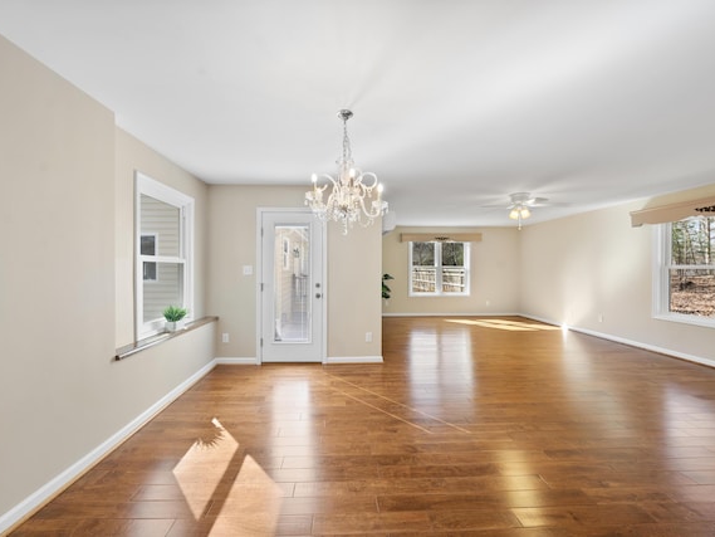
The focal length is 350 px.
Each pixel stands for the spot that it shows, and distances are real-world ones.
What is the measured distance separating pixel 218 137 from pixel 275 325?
2516 mm

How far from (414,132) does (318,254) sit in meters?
2.22

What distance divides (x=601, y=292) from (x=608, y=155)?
3853 millimetres

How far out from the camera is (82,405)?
82.9 inches

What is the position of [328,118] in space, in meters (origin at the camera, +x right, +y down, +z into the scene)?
(-0.21, -1.08, 2.49)

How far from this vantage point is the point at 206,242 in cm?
439

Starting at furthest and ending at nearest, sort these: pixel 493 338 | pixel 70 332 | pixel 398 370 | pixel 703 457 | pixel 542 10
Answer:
1. pixel 493 338
2. pixel 398 370
3. pixel 703 457
4. pixel 70 332
5. pixel 542 10

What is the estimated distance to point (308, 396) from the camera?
342cm

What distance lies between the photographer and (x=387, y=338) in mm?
6262

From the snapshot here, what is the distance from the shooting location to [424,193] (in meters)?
5.12

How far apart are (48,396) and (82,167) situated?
137 centimetres

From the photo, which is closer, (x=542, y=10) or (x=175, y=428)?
(x=542, y=10)

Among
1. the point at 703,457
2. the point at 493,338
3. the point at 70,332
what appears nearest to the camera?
the point at 70,332

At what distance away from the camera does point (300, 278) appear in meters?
4.55

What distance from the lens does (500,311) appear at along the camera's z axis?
9235mm

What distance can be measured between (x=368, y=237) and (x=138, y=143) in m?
2.73

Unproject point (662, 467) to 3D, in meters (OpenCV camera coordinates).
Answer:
(1.97, 1.28, 2.31)

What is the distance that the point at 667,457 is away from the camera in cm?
243

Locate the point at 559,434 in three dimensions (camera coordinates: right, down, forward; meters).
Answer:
(1.55, 1.28, 2.72)

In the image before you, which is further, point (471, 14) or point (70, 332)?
point (70, 332)

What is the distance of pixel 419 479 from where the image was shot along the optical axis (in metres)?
2.12

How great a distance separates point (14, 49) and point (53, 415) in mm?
1926
